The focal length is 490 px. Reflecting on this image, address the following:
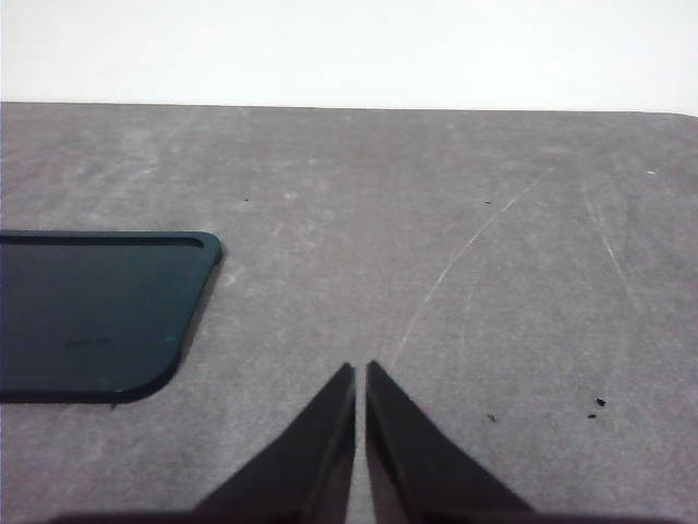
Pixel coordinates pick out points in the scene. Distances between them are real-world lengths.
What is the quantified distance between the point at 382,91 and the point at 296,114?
0.121 m

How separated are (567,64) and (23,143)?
0.668 metres

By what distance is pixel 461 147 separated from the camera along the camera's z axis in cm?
57.1

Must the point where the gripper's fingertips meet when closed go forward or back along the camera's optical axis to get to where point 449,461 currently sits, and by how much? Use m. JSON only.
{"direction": "back", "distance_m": 0.046}

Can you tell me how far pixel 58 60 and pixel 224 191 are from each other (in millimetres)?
374

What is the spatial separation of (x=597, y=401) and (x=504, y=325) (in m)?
0.069

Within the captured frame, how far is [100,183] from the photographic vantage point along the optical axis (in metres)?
0.469

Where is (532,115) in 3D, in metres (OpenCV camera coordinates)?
(0.240, -0.200, 0.677)

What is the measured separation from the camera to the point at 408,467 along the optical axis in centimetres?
7.6

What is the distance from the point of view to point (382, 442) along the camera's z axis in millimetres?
90

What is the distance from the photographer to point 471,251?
387 mm

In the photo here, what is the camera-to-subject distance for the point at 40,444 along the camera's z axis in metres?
0.235

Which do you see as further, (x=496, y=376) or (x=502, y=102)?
(x=502, y=102)

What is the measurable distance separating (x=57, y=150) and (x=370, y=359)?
0.449 m

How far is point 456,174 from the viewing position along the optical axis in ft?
1.675

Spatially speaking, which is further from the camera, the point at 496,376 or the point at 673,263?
the point at 673,263

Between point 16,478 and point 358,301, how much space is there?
0.202 metres

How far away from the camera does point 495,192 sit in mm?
475

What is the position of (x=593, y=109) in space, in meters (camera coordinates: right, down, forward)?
(0.327, -0.210, 0.686)

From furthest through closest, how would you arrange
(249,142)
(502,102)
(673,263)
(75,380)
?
(502,102) → (249,142) → (673,263) → (75,380)

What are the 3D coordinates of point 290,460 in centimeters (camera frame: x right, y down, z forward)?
(-1.1, 3.2, 7.8)

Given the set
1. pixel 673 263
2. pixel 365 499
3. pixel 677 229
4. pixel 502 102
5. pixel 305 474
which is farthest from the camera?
pixel 502 102

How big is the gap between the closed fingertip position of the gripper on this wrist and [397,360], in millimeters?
167

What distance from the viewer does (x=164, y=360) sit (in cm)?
27.3

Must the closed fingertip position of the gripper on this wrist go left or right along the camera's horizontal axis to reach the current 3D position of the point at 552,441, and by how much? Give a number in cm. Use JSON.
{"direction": "right", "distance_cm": 9.5}

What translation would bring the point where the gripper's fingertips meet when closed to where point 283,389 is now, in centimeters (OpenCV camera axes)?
(-4.2, 4.0, 14.4)

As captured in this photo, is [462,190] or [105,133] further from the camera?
[105,133]
